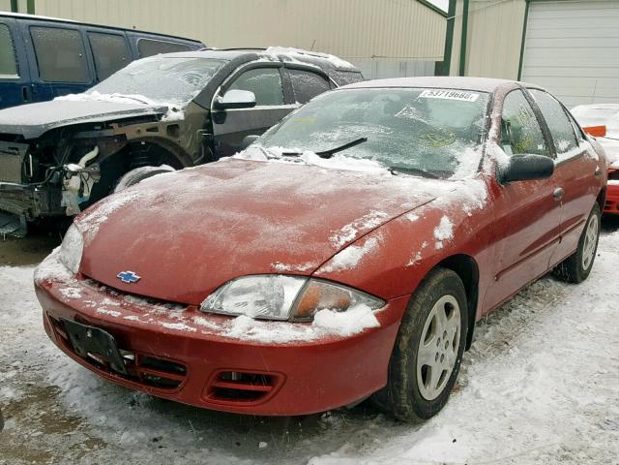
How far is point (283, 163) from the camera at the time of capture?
3402mm

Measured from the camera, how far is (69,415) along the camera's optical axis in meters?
2.64

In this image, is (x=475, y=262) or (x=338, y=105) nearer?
(x=475, y=262)

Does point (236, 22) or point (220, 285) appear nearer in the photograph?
point (220, 285)

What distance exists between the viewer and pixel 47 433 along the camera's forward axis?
250 cm

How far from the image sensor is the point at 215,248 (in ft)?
7.68

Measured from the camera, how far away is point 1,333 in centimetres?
342

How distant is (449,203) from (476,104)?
100 centimetres

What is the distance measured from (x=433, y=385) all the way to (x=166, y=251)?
129 centimetres

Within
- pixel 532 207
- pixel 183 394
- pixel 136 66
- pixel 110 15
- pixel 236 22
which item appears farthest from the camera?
pixel 236 22

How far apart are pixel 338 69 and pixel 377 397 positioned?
526 centimetres

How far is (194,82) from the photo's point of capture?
5.65 m

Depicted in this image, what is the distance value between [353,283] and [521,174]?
1361 mm

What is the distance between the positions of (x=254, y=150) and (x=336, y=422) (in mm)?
1773

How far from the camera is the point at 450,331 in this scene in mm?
2736

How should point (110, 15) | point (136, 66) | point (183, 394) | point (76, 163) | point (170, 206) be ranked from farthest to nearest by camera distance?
point (110, 15) → point (136, 66) → point (76, 163) → point (170, 206) → point (183, 394)

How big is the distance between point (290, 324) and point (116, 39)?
21.9 ft

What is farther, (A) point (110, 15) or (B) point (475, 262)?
(A) point (110, 15)

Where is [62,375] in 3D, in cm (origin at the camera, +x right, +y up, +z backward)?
(-123, -71, -298)

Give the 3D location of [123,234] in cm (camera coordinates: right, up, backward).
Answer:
(-80, -1, -258)

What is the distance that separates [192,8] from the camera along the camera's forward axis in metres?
12.0

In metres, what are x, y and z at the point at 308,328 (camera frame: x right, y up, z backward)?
(-0.01, -0.34, -2.12)

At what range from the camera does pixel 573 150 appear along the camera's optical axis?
421 cm
